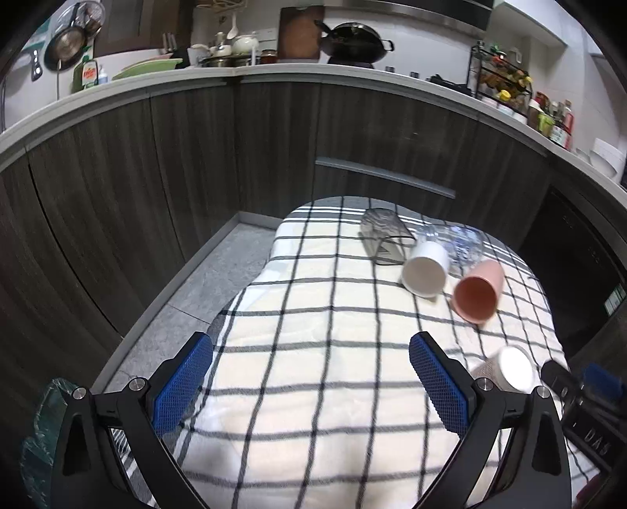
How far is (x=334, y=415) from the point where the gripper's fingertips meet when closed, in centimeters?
13.2

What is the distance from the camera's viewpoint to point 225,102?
2.531 ft

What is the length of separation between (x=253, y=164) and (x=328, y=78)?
50.7cm

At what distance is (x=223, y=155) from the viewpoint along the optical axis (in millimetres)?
909

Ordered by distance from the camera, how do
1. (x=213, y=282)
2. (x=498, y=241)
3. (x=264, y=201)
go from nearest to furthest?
(x=498, y=241)
(x=213, y=282)
(x=264, y=201)

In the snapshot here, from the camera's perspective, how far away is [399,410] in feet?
0.66

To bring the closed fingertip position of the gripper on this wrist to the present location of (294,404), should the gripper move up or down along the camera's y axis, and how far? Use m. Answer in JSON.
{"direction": "down", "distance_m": 0.100}

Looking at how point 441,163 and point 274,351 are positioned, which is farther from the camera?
point 441,163

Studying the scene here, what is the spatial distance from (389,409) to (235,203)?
3.736 feet

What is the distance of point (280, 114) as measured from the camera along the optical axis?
0.82 m

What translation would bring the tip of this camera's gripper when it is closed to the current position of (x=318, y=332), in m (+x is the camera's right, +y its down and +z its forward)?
(0.010, 0.042, 0.143)

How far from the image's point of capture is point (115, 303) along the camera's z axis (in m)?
0.55

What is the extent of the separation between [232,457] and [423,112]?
988mm

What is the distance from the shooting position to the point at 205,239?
98.7cm

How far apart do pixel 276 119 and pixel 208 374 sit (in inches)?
36.85

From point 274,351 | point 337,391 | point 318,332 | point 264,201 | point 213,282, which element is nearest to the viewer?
point 337,391

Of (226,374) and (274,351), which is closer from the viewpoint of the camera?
(226,374)

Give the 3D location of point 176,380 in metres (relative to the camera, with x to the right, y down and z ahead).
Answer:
(-0.049, 0.042, 0.071)

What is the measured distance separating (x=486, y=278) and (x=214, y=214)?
3.360 feet

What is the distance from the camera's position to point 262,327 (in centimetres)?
27.2

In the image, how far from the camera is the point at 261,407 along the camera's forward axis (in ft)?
0.66

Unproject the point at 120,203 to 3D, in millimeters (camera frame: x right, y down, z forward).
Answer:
(-528, -174, 499)

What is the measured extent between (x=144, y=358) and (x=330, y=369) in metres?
0.77

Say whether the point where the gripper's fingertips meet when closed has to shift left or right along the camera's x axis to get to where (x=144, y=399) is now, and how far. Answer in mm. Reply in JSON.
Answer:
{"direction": "left", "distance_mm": 56}

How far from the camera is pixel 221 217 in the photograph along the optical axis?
3.487 ft

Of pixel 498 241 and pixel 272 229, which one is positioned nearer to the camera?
pixel 498 241

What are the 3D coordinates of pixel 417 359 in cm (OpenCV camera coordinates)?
(5.0, 4.4, 10.0)
